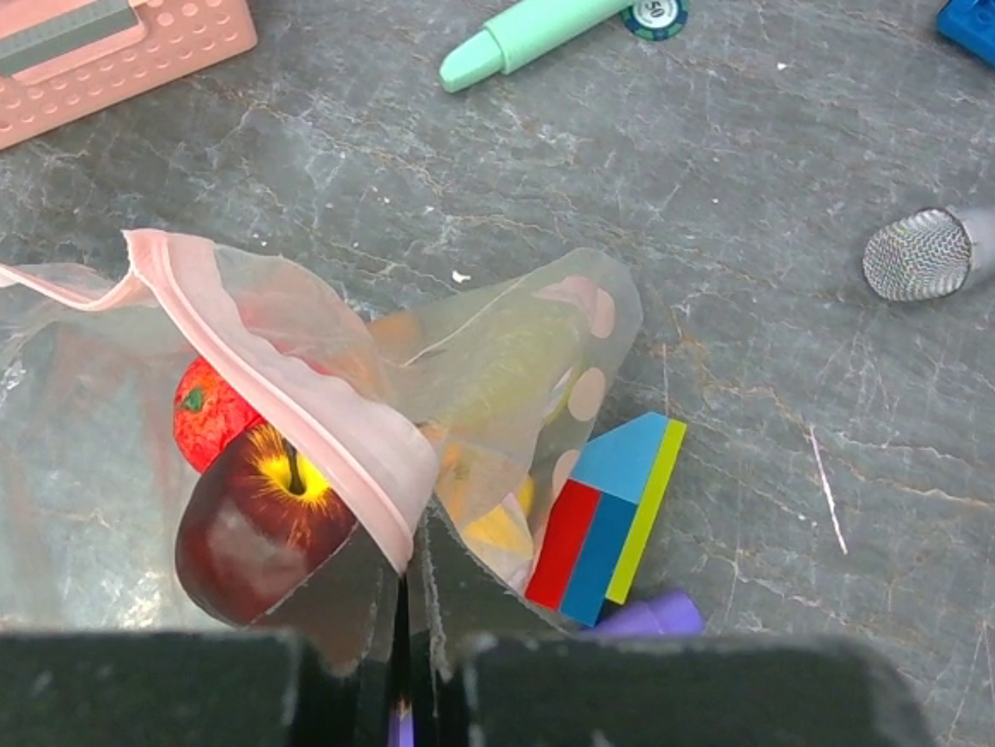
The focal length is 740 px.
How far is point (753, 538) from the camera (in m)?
0.39
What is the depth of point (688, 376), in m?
0.41
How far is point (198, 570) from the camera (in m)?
0.23
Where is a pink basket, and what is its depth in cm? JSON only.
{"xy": [0, 67], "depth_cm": 38.5}
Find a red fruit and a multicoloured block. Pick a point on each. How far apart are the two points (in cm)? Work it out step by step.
Red fruit: pixel (217, 416), depth ~ 27.8 cm
Multicoloured block: pixel (606, 507), depth ~ 36.7 cm
Offset in the image plane ~ 17.5 cm
Depth offset = 36.7 - 27.8 = 8.9 cm
Distance = sqrt(offset in the image plane**2 + depth offset**2) = sqrt(17.5**2 + 8.9**2) = 19.6 cm
